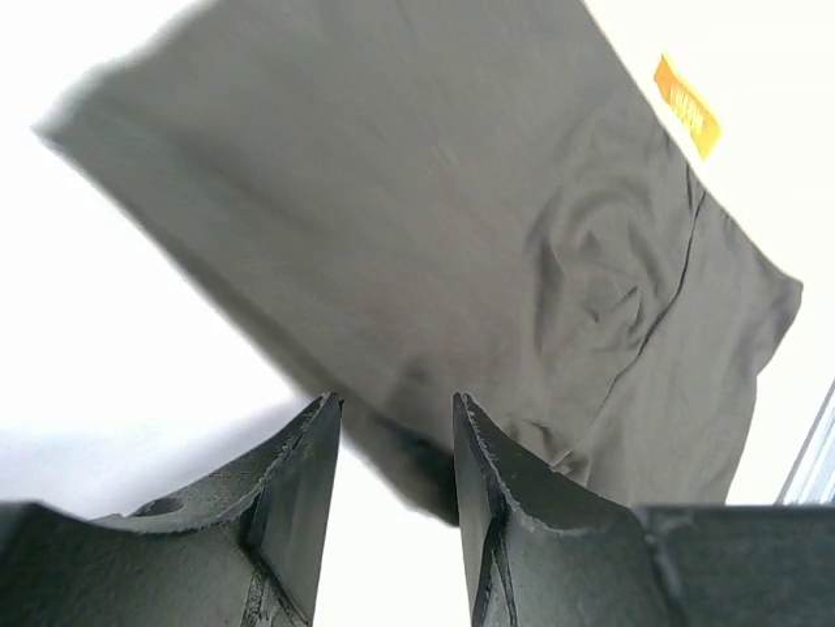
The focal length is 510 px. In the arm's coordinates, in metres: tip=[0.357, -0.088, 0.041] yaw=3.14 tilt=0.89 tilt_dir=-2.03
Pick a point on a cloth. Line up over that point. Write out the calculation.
Cloth: at (436, 199)
Where the gripper would land: (358, 383)
Gap right in the picture ≈ 0.030 m
Gap up in the picture ≈ 0.065 m
Picture right, in the arm's axes = (cos(yaw), sin(yaw)) = (cos(3.14), sin(3.14)) = (-1.000, 0.002)
Picture up, in the arm's axes = (-sin(yaw), cos(yaw)) = (-0.002, -1.000)
Move = gap right × picture right + gap up × picture up = 0.030 × (-1.000, 0.002) + 0.065 × (-0.002, -1.000) = (-0.030, -0.065) m
Target = tip + move = (0.357, -0.088) + (-0.030, -0.065) = (0.327, -0.153) m
Distance to move = √((-0.030)² + (-0.065)²) = 0.072 m
Lined up before moving (within 0.02 m)? 0.072 ≥ 0.02, so no
